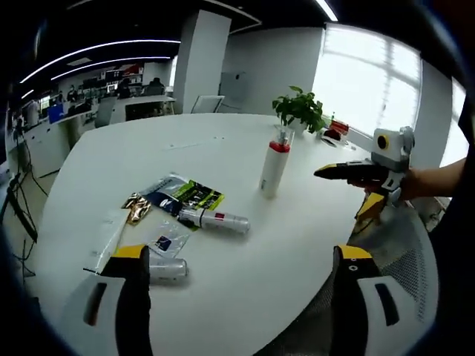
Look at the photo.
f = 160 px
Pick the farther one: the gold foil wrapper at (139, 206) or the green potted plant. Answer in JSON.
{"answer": "green potted plant"}
